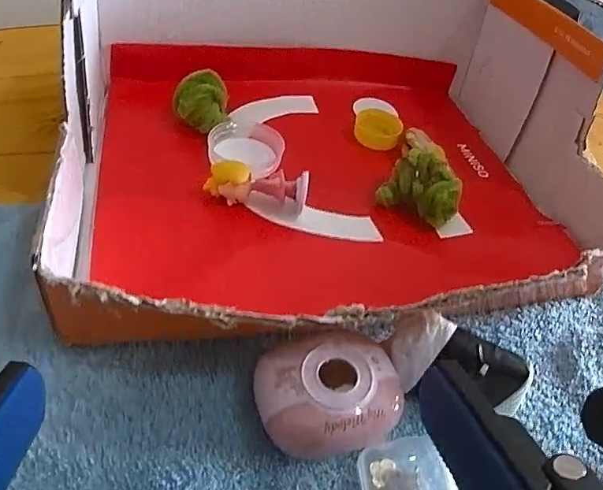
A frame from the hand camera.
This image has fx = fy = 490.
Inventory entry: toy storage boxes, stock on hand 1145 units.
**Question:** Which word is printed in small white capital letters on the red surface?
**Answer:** MINISO

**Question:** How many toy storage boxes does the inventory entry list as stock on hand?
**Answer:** 1145 units

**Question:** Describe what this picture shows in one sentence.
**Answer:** An open cardboard box with a red inside holds a small figurine, a yellow cap, a clear round container and two green clumps, with a pink container and other items in front of it.

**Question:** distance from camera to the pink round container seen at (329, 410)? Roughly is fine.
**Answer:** 150 millimetres

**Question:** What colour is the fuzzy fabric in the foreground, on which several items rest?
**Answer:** Blue

